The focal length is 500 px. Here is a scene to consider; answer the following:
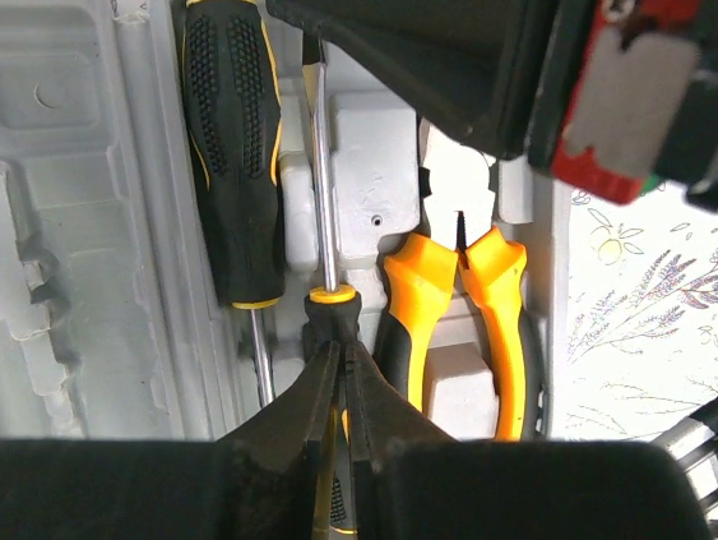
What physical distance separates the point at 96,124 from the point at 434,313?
11.2 centimetres

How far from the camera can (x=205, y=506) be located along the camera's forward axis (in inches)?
1.21

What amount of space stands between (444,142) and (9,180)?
122 millimetres

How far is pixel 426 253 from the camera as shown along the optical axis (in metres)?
0.15

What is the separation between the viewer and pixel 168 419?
152mm

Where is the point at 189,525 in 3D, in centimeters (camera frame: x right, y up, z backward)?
(-1.1, -1.6, -3.0)

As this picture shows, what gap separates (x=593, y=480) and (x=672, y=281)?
20.7cm

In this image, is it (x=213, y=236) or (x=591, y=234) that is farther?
(x=591, y=234)

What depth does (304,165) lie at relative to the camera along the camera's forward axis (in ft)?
0.46

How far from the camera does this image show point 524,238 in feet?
0.55

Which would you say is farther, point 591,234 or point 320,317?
point 591,234

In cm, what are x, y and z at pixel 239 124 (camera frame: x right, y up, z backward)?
(-3.1, 3.7, -12.9)

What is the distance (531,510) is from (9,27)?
0.16 metres

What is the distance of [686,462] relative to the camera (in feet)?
0.75

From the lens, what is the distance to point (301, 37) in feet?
0.45

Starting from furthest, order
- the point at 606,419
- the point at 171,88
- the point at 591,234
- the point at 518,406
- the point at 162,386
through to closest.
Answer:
the point at 606,419, the point at 591,234, the point at 518,406, the point at 162,386, the point at 171,88

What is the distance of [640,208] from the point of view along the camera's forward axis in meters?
0.19

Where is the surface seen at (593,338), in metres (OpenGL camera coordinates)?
(0.095, -0.028, -0.201)

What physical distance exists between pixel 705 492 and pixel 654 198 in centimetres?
15.0

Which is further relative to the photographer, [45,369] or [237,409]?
[237,409]

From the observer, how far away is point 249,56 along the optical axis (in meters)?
0.13

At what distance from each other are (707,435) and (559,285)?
13.4 centimetres

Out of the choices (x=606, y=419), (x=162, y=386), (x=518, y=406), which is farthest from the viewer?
(x=606, y=419)
